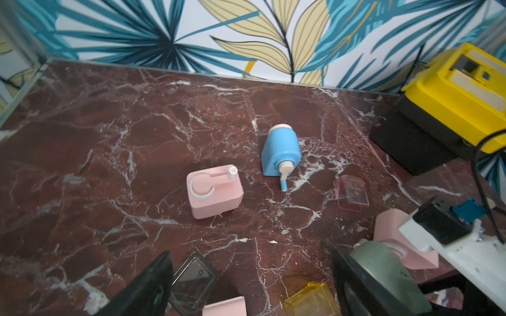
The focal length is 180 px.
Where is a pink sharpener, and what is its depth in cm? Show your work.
Position in the image: (213, 184)
Opposite edges: (188, 197), (241, 185)
Size in the image = √((241 - 188)² + (197 - 185)²) = 54 px
True size ≈ 7.7 cm
Depth = focal length · true size / size in the image = 180 · 7.7 / 54 = 25.7 cm
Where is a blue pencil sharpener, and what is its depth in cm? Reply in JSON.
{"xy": [282, 155], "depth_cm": 30.0}
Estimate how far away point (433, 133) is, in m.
0.361
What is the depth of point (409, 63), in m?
0.582
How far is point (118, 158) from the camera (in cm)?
32.3
